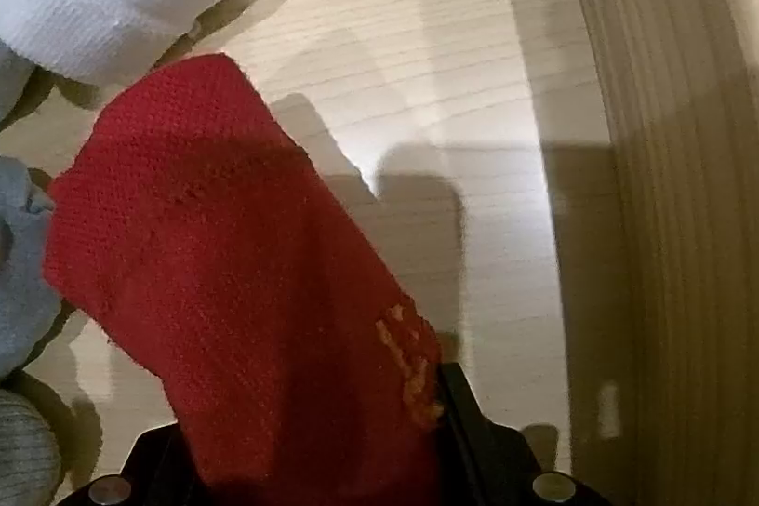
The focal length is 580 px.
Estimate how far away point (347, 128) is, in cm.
15.9
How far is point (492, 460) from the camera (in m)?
0.093
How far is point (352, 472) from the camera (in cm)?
9.4
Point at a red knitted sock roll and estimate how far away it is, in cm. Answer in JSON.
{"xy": [240, 256], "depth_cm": 9.4}
